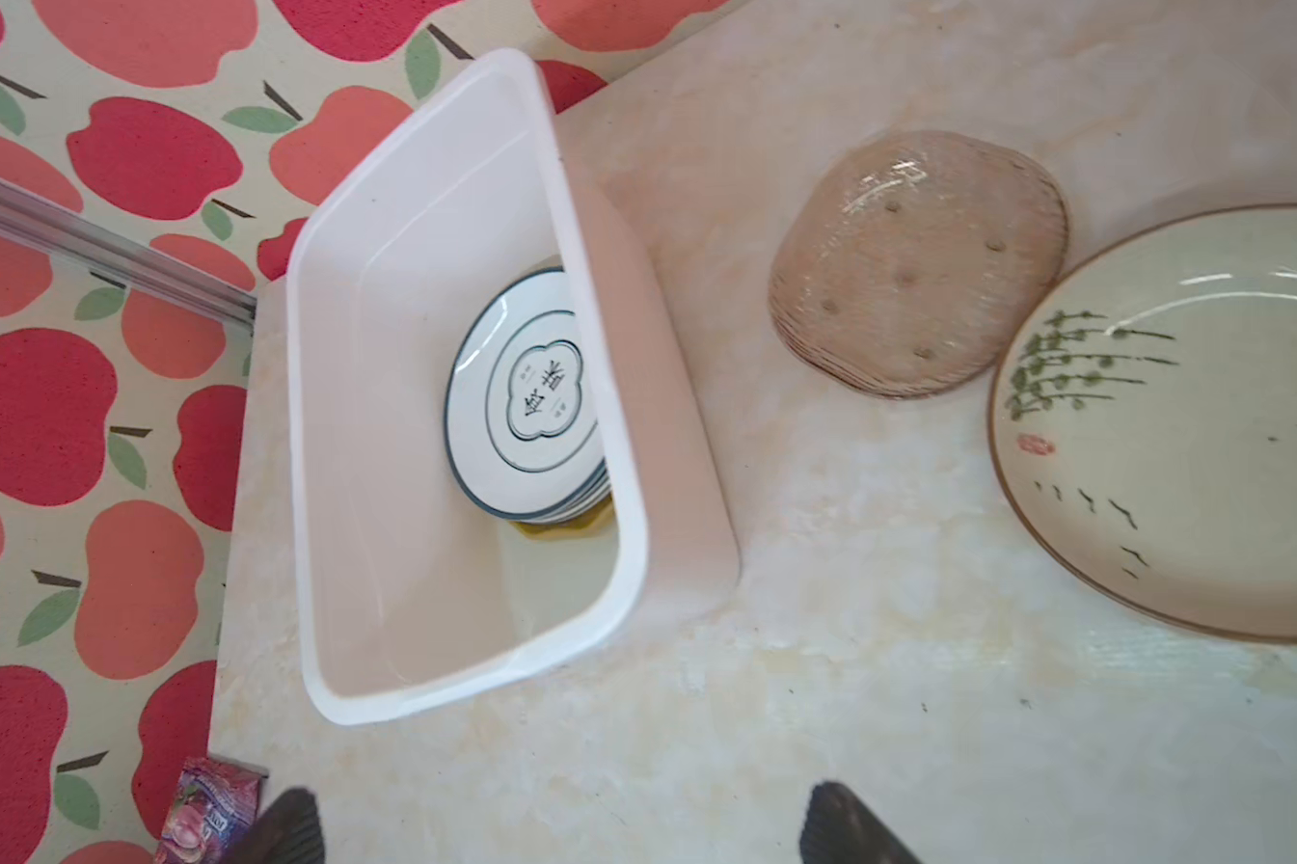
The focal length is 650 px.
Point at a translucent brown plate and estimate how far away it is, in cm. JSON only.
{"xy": [917, 259], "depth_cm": 39.2}
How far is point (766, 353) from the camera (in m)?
0.439
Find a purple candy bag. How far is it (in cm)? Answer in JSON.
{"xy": [201, 831], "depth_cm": 63.0}
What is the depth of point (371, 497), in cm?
45.3
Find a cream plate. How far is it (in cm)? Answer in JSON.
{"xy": [1248, 421], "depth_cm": 29.6}
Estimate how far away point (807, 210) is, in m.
0.435
